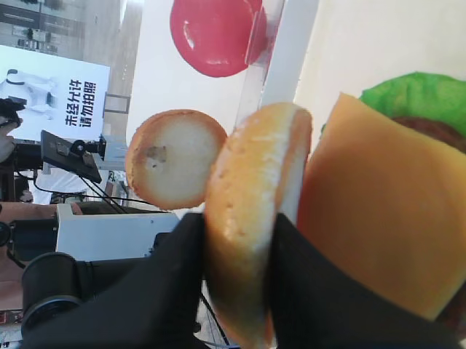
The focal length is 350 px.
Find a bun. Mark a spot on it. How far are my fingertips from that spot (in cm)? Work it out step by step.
Where the fingertips would meet: at (233, 235), depth ~ 12.2 cm
Bun: at (175, 147), depth ~ 30.7 cm
Forward = object depth - fingertip depth = 30.7 - 12.2 = 18.5 cm
Right of the fingertips ~ -5.1 cm
Down from the fingertips ~ -3.9 cm
Straight-line distance = sqrt(forward**2 + right**2 + down**2) = sqrt(18.5**2 + (-5.1)**2 + (-3.9)**2) = 19.6 cm
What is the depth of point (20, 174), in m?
1.390
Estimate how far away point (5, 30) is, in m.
4.741
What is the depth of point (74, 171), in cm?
103.1
